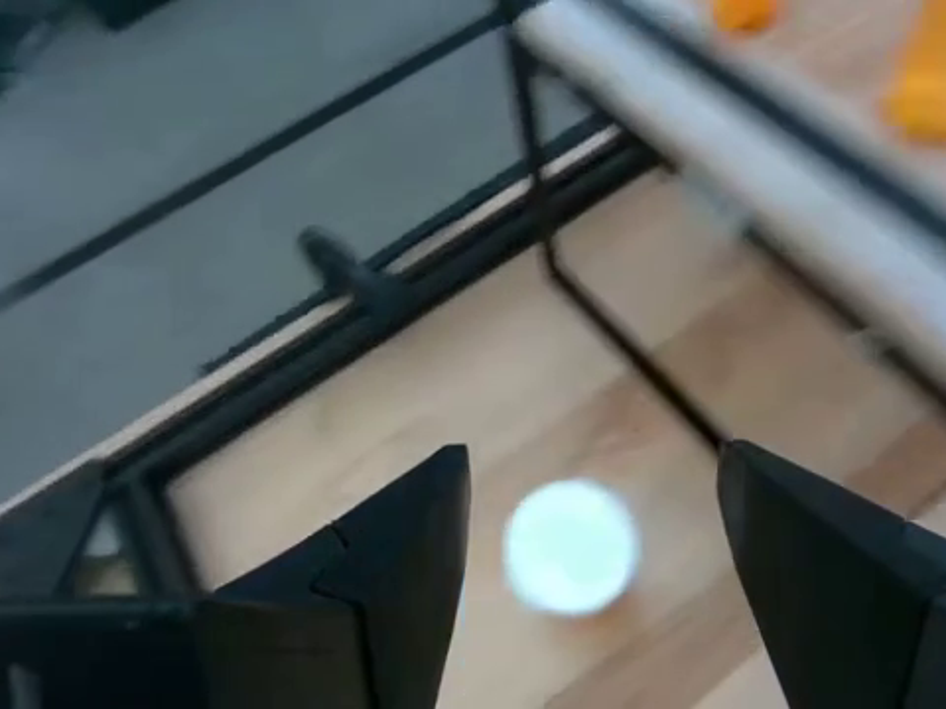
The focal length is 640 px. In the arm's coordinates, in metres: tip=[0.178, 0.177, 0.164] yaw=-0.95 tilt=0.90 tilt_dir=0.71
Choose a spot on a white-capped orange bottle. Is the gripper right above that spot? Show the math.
White-capped orange bottle: pixel (572, 548)
Where the gripper would land: (606, 603)
Error right in the picture ≈ -0.011 m
Error up in the picture ≈ 0.018 m
Picture right, in the arm's axes = (cos(yaw), sin(yaw)) = (cos(-0.95), sin(-0.95)) = (0.582, -0.813)
Picture up, in the arm's axes = (-sin(yaw), cos(yaw)) = (0.813, 0.582)
Move = error right × picture right + error up × picture up = -0.011 × (0.582, -0.813) + 0.018 × (0.813, 0.582) = (0.008, 0.019) m
Goal = tip + move = (0.178, 0.177) + (0.008, 0.019) = (0.186, 0.196) m
Length of the move = √(0.008² + 0.019²) = 0.021 m
Lined up (within 0.02 m)? 0.021 ≥ 0.02, so no
